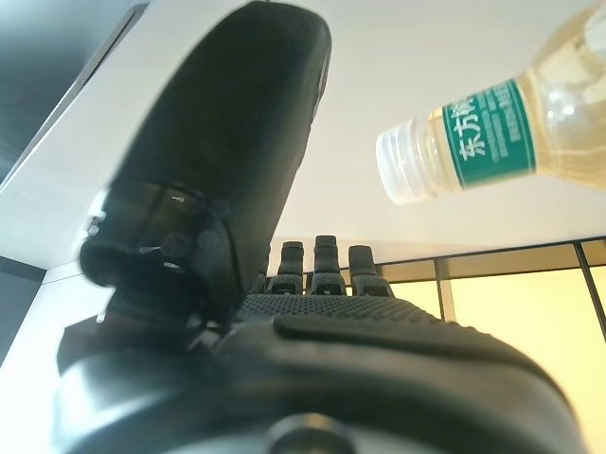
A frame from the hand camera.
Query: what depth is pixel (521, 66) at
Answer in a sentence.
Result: The image puts pixel (521, 66) at a depth of 23.1 cm.
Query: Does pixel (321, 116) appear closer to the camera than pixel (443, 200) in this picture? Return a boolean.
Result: true
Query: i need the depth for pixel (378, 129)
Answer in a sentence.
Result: The estimated depth of pixel (378, 129) from the camera is 30.6 cm.
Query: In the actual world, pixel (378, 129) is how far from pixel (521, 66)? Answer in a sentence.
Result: The distance separating pixel (378, 129) and pixel (521, 66) is roughly 12.1 cm.
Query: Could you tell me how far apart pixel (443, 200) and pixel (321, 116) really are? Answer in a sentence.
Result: The estimated distance from pixel (321, 116) to pixel (443, 200) is 22.6 cm.
